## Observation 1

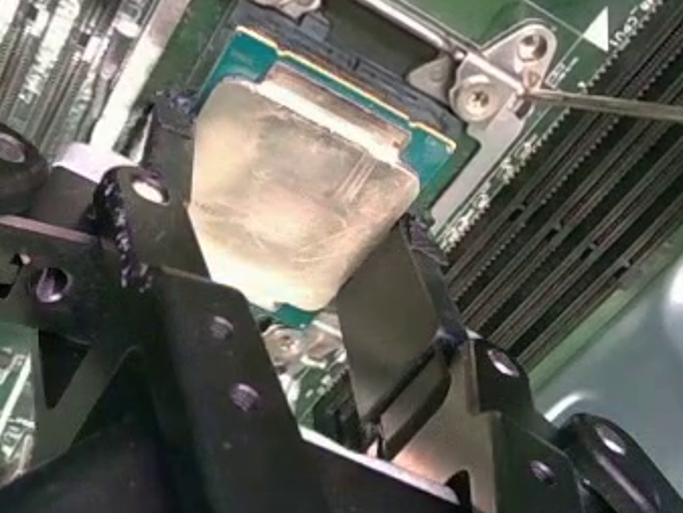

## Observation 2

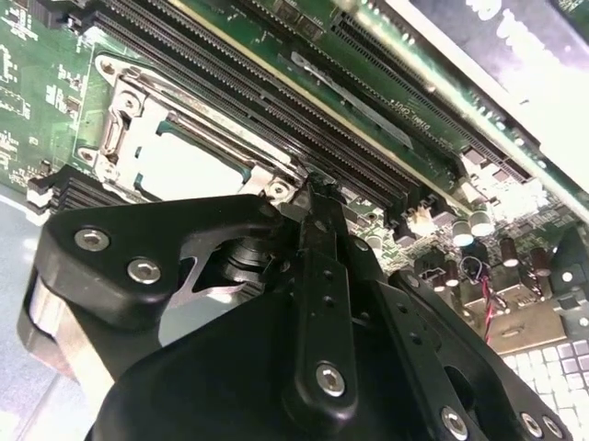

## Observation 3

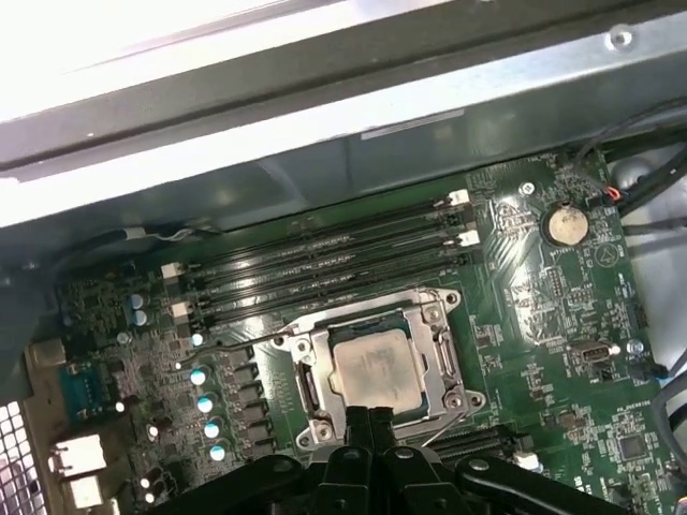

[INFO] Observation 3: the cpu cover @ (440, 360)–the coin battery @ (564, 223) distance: 9.4 cm
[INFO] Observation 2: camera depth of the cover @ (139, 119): 14.5 cm
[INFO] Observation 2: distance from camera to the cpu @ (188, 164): 15.7 cm
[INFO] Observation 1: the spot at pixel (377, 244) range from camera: 15.6 cm
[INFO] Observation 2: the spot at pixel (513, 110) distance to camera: 5.1 cm
